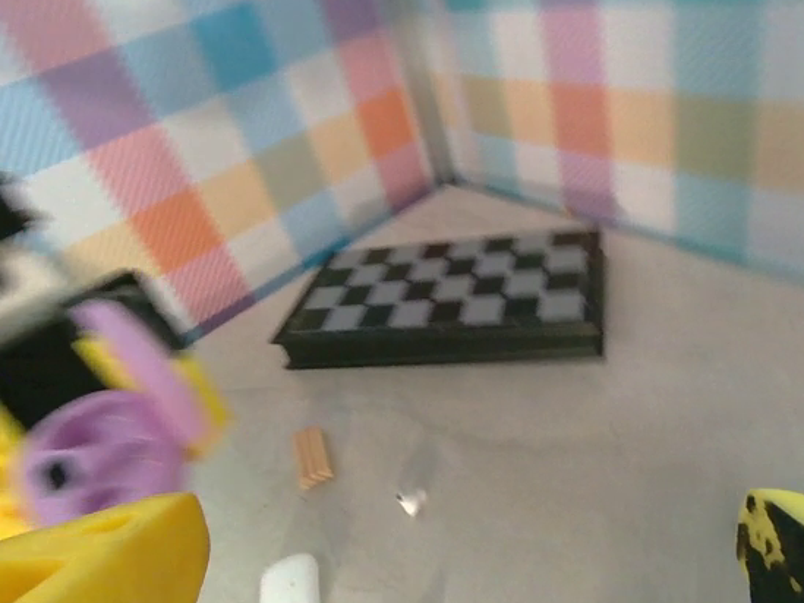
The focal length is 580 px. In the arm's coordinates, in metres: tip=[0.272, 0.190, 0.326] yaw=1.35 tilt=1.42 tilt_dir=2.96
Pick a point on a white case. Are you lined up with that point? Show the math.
White case: at (289, 596)
Where the gripper would land, going straight down: below the image
Offset right in the image ≈ -0.189 m
Offset up in the image ≈ 0.158 m
Image right, in the arm's axes = (cos(yaw), sin(yaw)) = (cos(1.35), sin(1.35)) = (0.219, 0.976)
Image up, in the arm's axes = (-sin(yaw), cos(yaw)) = (-0.976, 0.219)
Move = offset right * image right + offset up * image up = -0.189 * (0.219, 0.976) + 0.158 * (-0.976, 0.219) = (-0.196, -0.150) m
Goal = tip + move = (0.272, 0.190) + (-0.196, -0.150) = (0.076, 0.040) m
Length of the move = sqrt((-0.196)^2 + (-0.150)^2) = 0.247 m
Lined up (within 0.02 m)? 0.247 >= 0.02, so no
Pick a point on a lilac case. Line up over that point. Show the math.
Lilac case: at (103, 450)
Where the gripper would land, going straight down: below the image
Offset right in the image ≈ -0.119 m
Offset up in the image ≈ 0.060 m
Image right, in the arm's axes = (cos(yaw), sin(yaw)) = (cos(1.35), sin(1.35)) = (0.219, 0.976)
Image up, in the arm's axes = (-sin(yaw), cos(yaw)) = (-0.976, 0.219)
Move = offset right * image right + offset up * image up = -0.119 * (0.219, 0.976) + 0.060 * (-0.976, 0.219) = (-0.085, -0.103) m
Goal = tip + move = (0.272, 0.190) + (-0.085, -0.103) = (0.187, 0.087) m
Length of the move = sqrt((-0.085)^2 + (-0.103)^2) = 0.134 m
Lined up already (within 0.02 m)? 0.134 >= 0.02, so no
